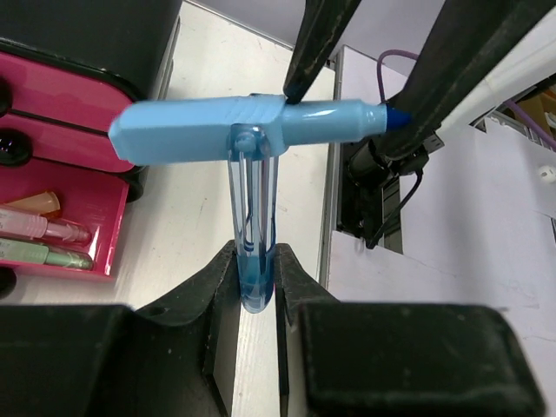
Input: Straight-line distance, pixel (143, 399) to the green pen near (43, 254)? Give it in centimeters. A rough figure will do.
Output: about 31 centimeters
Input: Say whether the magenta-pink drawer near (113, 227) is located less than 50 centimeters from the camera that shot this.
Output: yes
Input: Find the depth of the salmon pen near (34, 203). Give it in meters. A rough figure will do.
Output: about 0.31 meters
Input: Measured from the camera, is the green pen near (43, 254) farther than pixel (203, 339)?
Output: yes
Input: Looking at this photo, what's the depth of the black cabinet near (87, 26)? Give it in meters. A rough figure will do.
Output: about 0.22 meters
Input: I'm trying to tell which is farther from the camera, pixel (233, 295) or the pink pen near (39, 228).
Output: the pink pen near (39, 228)
